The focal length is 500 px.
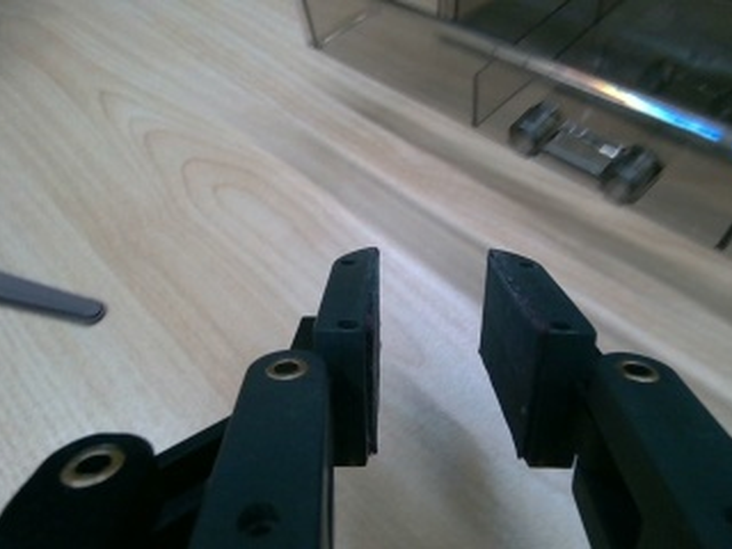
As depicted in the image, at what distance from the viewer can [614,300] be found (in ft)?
0.46

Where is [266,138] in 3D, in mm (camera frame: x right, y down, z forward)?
(-40, -55, 202)

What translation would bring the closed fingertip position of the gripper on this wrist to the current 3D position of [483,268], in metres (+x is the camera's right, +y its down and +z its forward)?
(0.021, -0.008, 0.039)

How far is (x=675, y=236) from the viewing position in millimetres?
151

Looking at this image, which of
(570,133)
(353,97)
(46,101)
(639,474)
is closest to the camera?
(639,474)

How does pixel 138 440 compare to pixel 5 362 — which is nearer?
pixel 138 440

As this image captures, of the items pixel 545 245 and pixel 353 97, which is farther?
pixel 353 97

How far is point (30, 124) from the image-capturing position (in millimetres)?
225

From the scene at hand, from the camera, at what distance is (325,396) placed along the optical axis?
0.214 ft

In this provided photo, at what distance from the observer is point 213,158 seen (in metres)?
0.20

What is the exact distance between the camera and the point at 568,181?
0.17 m

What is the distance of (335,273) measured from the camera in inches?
3.58

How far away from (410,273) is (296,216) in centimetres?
4.7

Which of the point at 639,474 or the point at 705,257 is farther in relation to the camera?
the point at 705,257

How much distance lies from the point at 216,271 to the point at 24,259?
0.226 ft

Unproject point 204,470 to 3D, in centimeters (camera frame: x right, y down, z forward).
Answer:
(-2.1, 2.6, 6.8)

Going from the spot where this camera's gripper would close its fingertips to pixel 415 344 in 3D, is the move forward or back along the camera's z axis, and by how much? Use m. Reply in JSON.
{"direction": "forward", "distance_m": 0.025}

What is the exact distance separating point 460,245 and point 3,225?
163 millimetres

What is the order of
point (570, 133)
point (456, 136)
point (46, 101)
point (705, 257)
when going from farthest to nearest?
point (46, 101), point (456, 136), point (705, 257), point (570, 133)

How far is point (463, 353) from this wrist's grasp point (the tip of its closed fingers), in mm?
29

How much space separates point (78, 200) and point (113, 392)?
0.09 metres

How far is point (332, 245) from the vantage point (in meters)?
0.16

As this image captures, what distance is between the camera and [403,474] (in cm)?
11.6

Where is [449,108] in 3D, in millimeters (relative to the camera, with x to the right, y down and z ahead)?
(34, -68, 202)

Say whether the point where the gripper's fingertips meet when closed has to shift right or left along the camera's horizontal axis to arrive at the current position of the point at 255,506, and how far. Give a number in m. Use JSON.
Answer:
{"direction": "left", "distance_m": 0.026}

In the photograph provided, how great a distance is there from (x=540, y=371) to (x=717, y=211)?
0.12m
